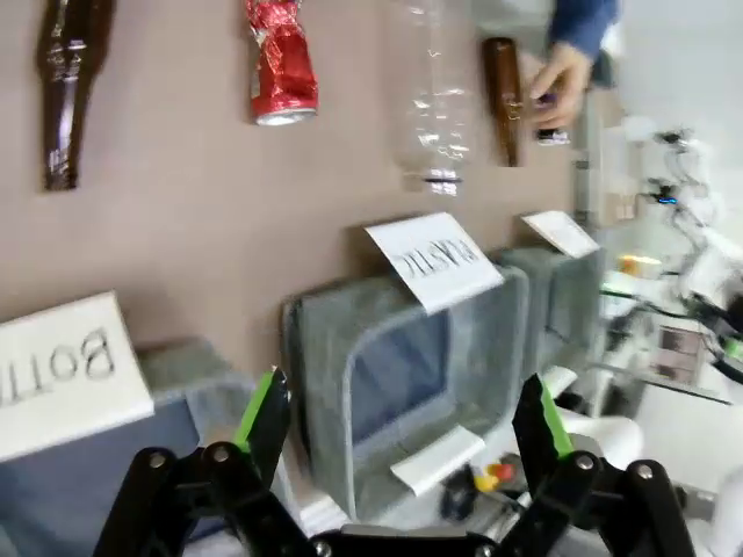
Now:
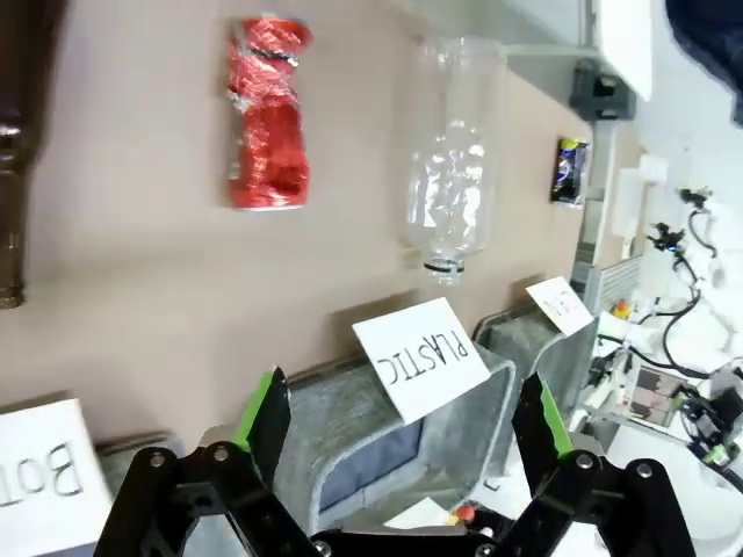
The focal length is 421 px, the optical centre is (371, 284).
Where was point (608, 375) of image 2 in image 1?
[629, 337]
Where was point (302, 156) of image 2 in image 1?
[311, 74]
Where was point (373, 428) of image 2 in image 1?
[397, 314]
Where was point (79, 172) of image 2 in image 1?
[123, 93]
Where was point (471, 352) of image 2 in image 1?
[481, 258]
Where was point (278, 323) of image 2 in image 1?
[299, 233]
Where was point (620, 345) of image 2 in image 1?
[635, 301]
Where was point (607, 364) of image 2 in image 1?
[626, 326]
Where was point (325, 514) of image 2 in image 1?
[360, 445]
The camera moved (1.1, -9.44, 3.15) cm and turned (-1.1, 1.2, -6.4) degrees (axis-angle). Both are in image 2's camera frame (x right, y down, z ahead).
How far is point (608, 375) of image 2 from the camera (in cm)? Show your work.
Same point in image 1: (629, 337)
Lens distortion: too large to triangulate
Depth by eye ≈ 206.3 cm
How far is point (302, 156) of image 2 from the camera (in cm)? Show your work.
Same point in image 1: (311, 74)
Lens distortion: too large to triangulate
Depth by eye ≈ 26.8 cm
